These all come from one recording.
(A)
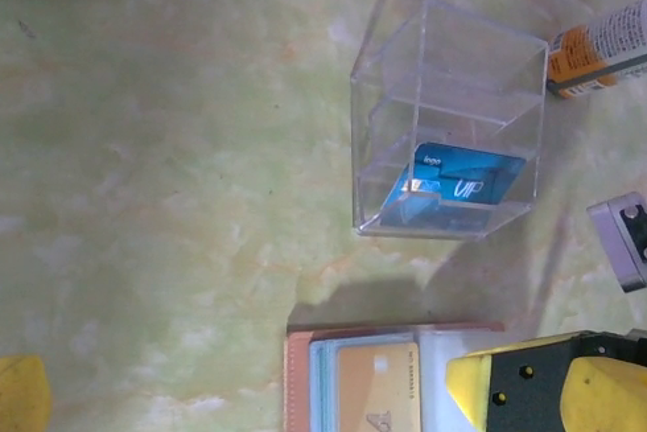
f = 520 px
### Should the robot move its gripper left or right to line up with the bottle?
Right.

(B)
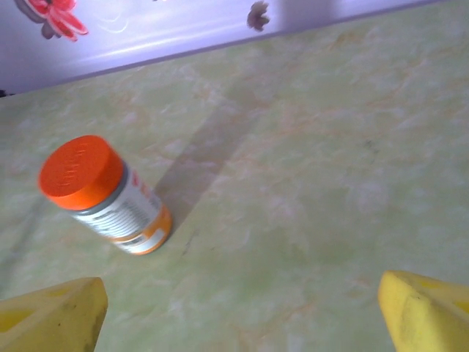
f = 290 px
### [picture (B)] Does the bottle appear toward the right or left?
Left.

